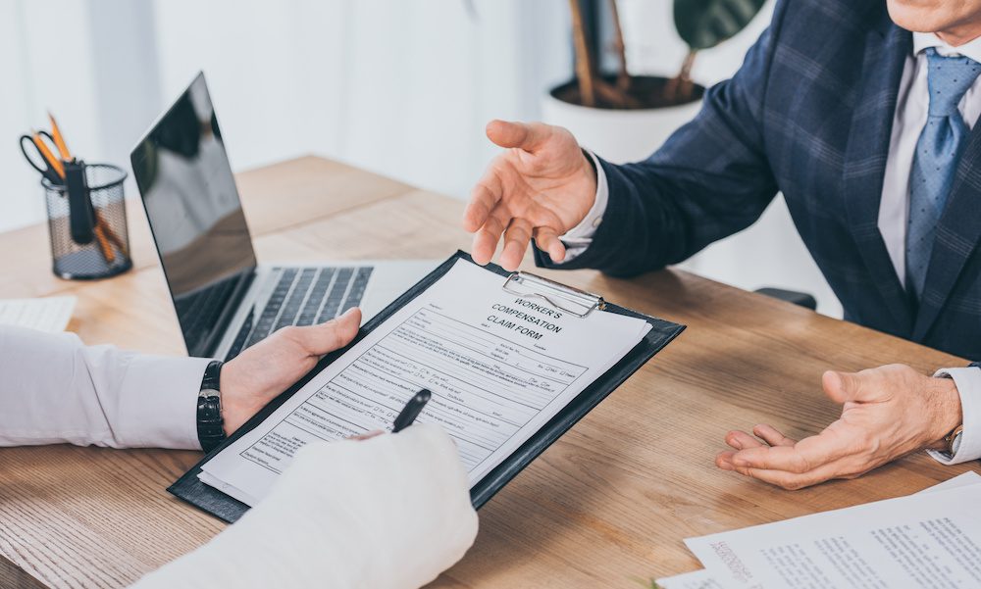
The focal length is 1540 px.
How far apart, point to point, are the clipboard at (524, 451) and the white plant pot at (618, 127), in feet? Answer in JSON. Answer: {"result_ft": 4.6}
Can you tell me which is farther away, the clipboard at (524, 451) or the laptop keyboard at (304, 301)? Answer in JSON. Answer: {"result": "laptop keyboard"}
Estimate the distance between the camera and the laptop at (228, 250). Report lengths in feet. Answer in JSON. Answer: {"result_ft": 4.8}
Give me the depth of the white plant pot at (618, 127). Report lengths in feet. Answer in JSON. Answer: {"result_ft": 8.0}
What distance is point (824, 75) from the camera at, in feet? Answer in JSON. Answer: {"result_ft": 4.9}
